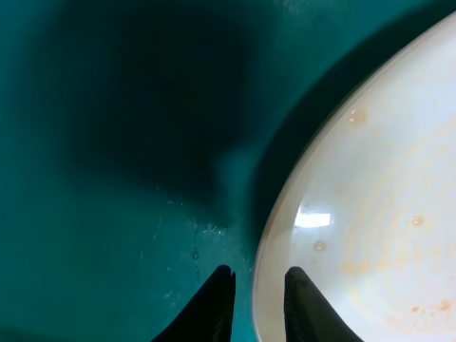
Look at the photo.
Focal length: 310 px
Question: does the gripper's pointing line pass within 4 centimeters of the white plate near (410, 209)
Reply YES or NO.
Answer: NO

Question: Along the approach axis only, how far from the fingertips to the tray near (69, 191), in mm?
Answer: 12 millimeters or so.

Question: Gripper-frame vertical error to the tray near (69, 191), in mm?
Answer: Go 25 millimeters up.

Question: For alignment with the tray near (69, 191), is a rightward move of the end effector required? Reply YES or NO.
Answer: NO

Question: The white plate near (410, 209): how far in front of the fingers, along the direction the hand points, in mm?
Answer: Looks like 20 millimeters.

